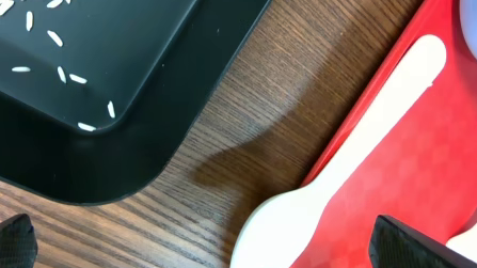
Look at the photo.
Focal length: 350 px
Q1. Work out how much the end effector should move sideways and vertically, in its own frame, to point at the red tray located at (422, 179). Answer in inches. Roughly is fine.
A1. right: 5 and down: 2

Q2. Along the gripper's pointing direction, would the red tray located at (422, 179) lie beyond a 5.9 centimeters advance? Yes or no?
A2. yes

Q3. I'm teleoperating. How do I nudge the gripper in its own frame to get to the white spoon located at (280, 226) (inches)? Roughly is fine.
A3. right: 1, down: 2 and forward: 2

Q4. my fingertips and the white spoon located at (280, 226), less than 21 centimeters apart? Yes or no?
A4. yes

